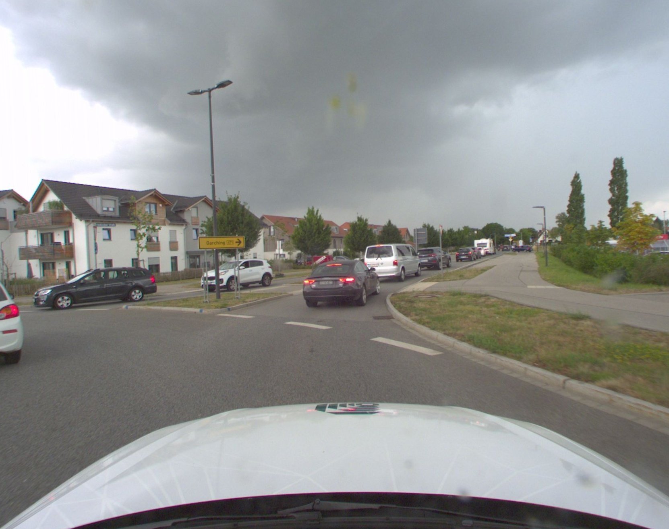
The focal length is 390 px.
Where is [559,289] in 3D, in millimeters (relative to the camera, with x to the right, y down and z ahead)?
(7570, 820, 13003)

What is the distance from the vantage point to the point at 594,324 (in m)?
7.04

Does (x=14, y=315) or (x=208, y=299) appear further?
(x=208, y=299)

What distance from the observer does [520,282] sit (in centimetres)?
1602

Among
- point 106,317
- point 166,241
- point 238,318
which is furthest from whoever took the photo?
point 166,241

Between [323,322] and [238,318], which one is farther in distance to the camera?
[238,318]

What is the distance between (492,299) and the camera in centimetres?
1080

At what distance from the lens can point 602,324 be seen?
696 cm

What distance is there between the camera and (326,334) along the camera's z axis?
25.3 feet

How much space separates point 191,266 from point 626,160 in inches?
3102

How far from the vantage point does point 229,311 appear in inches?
471

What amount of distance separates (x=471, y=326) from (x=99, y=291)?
15061 mm

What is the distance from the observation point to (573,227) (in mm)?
64920

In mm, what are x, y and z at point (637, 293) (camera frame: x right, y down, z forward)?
(8769, 831, 11141)

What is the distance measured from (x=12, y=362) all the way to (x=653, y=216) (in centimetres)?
3427

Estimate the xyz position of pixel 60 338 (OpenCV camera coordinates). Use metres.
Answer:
(-5.83, 1.55, 8.48)

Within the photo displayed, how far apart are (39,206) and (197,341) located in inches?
1629

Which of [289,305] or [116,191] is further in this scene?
[116,191]

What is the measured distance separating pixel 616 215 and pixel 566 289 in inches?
3026

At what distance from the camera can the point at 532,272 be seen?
22001 mm

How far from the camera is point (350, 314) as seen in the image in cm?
1042

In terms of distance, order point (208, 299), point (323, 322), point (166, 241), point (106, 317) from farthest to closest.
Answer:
point (166, 241) > point (208, 299) > point (106, 317) > point (323, 322)

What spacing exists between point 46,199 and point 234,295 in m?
32.8
